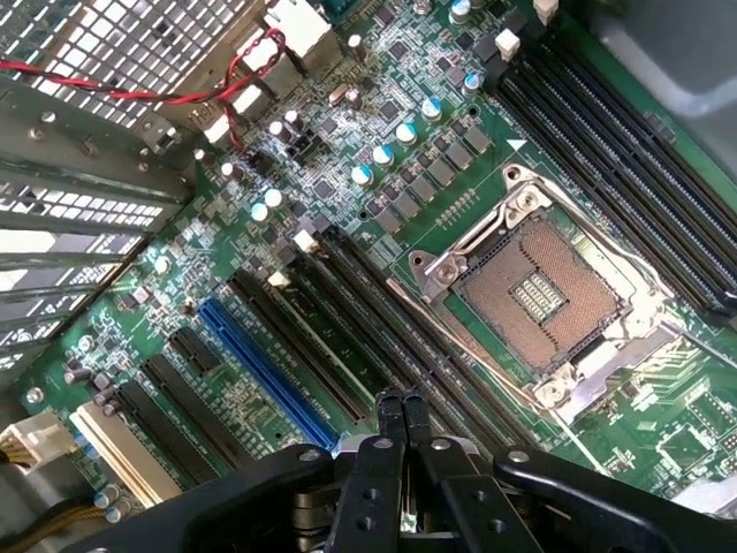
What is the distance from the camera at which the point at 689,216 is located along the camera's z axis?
0.608 feet

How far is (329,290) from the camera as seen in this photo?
207 millimetres

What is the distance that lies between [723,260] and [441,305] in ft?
0.383

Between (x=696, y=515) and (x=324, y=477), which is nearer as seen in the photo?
(x=696, y=515)

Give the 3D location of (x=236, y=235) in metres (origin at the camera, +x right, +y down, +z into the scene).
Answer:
(-0.063, -0.022, 0.217)

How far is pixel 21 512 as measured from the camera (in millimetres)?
209

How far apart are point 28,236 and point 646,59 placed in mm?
246

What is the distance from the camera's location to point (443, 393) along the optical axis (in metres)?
0.203

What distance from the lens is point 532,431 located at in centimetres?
20.3

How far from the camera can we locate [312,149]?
0.674ft

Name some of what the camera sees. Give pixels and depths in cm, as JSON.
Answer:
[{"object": "empty silver processor socket", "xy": [541, 293], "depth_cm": 19.9}]

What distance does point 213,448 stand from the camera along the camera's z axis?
0.223m

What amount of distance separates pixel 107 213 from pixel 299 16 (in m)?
0.108

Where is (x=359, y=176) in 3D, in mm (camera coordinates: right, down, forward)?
(-3, -46, 198)

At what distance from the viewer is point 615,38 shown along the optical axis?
0.186m

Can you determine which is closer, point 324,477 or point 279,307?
point 324,477

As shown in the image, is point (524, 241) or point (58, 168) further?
point (524, 241)

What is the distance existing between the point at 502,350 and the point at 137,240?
178 millimetres
